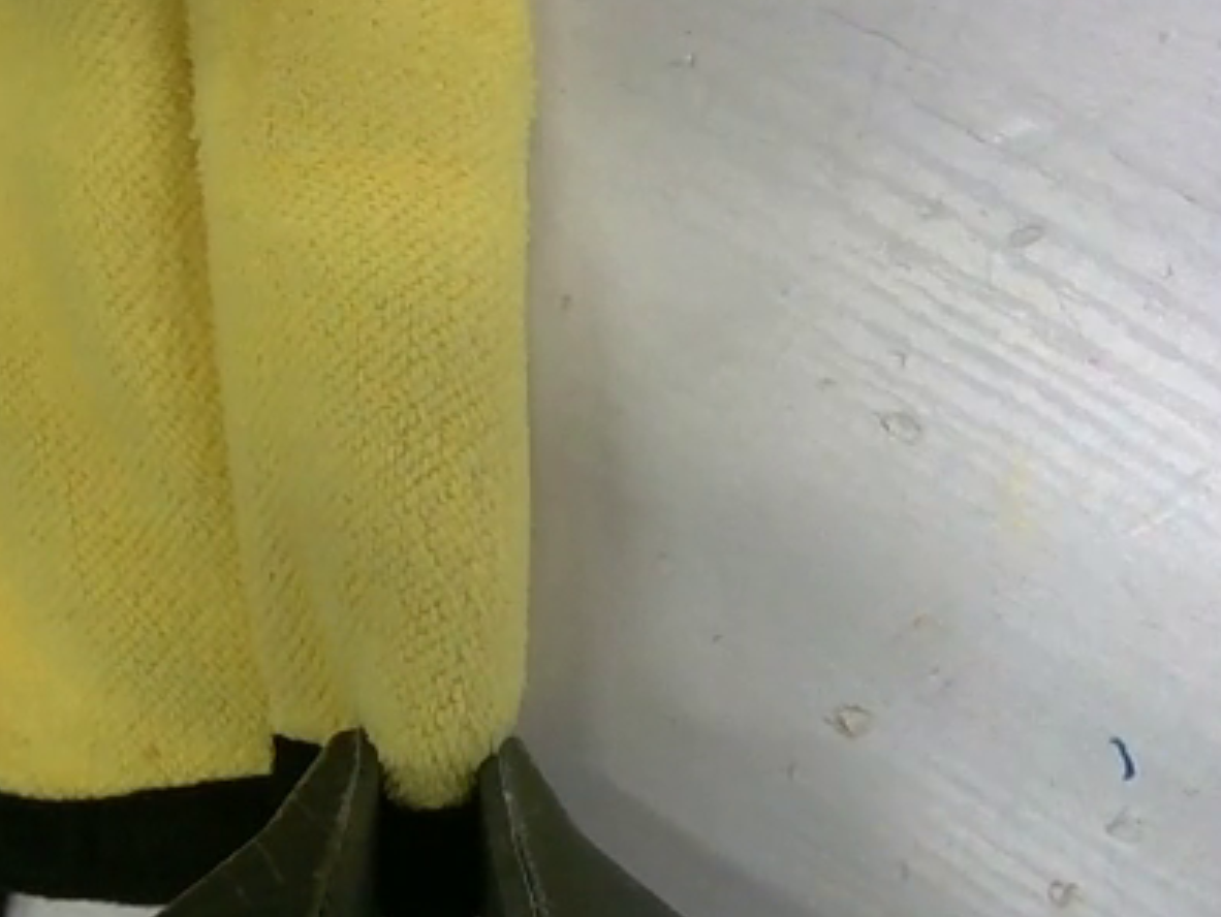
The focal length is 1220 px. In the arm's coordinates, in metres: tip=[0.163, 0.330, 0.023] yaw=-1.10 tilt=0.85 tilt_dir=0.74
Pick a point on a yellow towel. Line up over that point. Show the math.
Yellow towel: pixel (147, 144)
Where the gripper would land: (432, 767)
Offset right in the image ~ -0.033 m
Offset up in the image ~ 0.075 m
Image right, in the arm's axes = (cos(yaw), sin(yaw)) = (cos(-1.10), sin(-1.10)) = (0.454, -0.891)
Image up, in the arm's axes = (-sin(yaw), cos(yaw)) = (0.891, 0.454)
Move = offset right * image right + offset up * image up = -0.033 * (0.454, -0.891) + 0.075 * (0.891, 0.454) = (0.052, 0.063) m
Target = tip + move = (0.163, 0.330) + (0.052, 0.063) = (0.215, 0.393) m
Distance to move = sqrt(0.052**2 + 0.063**2) = 0.082 m
Lined up before the move (within 0.02 m)? 0.082 >= 0.02, so no
